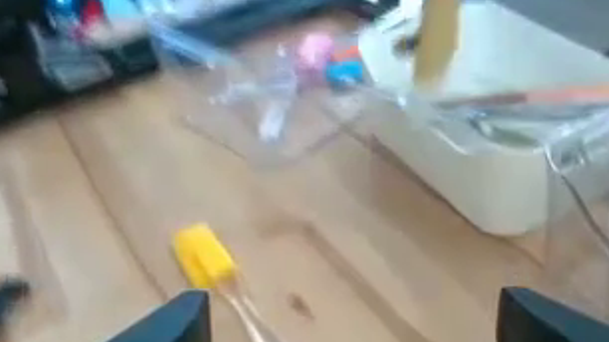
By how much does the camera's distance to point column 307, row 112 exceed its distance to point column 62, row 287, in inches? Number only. 5.9
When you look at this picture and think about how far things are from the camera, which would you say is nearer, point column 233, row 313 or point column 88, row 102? point column 233, row 313
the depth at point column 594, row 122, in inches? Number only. 14.9
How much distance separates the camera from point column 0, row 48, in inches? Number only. 24.3
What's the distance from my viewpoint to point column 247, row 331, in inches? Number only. 16.0
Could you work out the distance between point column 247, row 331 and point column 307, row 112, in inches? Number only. 10.1
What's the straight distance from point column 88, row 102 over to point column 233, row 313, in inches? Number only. 13.5
